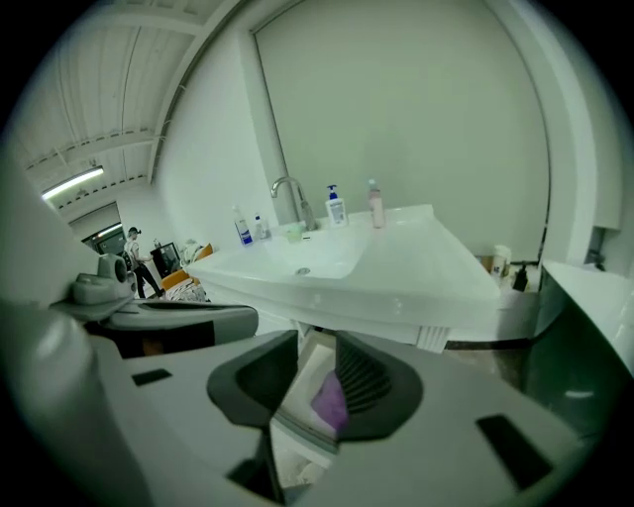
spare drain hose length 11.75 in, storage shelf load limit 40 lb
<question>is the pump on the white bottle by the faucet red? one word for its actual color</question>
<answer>Blue</answer>
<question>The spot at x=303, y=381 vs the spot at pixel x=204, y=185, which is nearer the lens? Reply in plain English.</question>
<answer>The spot at x=303, y=381 is the nearer one.</answer>
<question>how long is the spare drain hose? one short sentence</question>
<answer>The spare drain hose is 11.75 in long.</answer>
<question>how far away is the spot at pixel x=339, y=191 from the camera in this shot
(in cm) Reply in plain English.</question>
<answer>Maybe 79.0 centimetres.</answer>
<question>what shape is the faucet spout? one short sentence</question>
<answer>The spout is a curved arch that bends over the basin.</answer>
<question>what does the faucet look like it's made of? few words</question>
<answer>Shiny metal, maybe chrome</answer>
